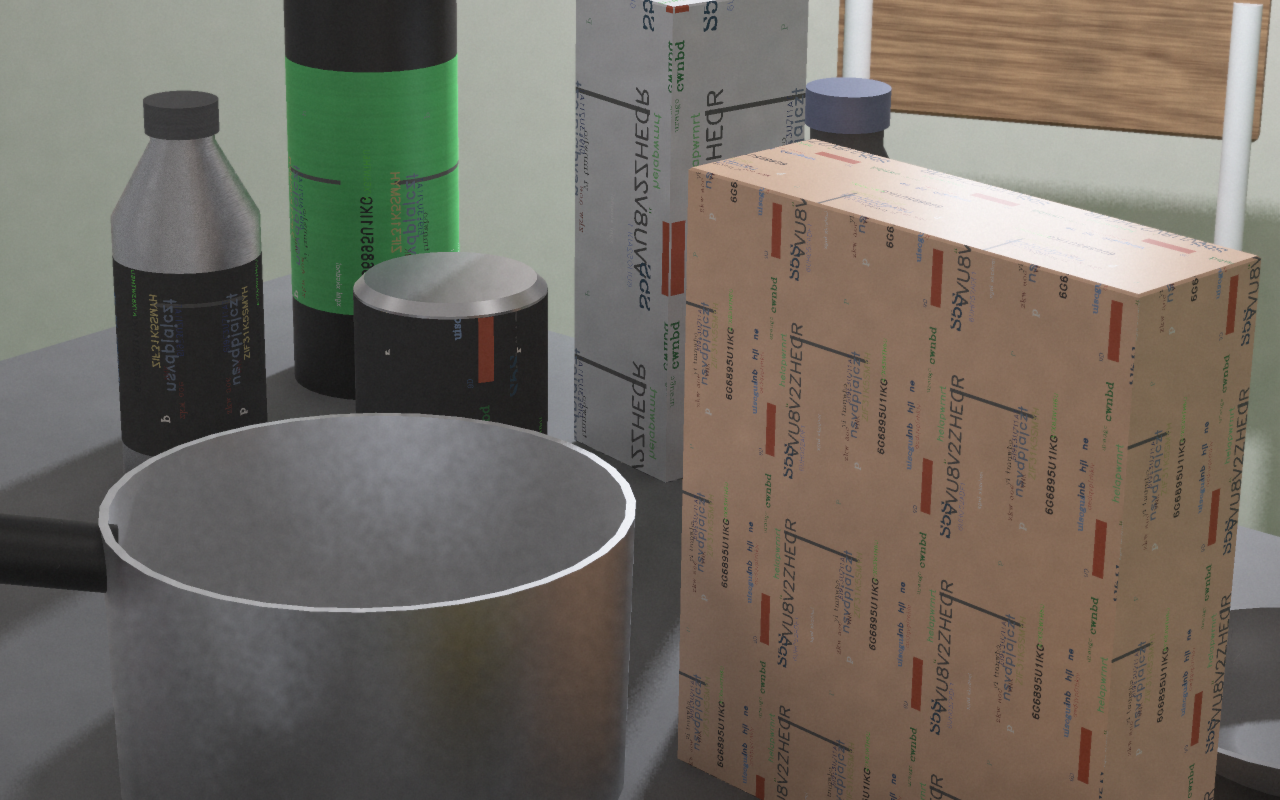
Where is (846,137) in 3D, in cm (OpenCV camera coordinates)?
(7.2, -9.1, 99.7)

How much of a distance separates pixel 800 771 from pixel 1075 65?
6.522ft

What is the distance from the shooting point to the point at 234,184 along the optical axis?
1.157 metres

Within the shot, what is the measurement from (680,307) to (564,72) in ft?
7.837

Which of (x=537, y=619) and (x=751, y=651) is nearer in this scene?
(x=537, y=619)

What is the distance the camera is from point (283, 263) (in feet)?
12.233

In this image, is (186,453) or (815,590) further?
(186,453)

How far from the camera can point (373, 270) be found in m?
1.099

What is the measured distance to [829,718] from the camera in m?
0.896

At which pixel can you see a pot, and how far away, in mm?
(358, 673), 840 mm

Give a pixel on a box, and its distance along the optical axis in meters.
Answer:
[953, 487], 0.835 meters

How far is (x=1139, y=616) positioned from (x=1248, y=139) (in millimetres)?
2045

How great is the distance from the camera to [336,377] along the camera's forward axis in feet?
4.216

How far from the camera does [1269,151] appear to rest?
3.306 meters

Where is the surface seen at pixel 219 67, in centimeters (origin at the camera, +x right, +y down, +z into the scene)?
(-53.7, -42.5, 366.5)

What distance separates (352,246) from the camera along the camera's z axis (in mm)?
1262

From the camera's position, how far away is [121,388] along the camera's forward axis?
1.179m

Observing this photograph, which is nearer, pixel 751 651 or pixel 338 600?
pixel 751 651

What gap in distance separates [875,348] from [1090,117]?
79.97 inches
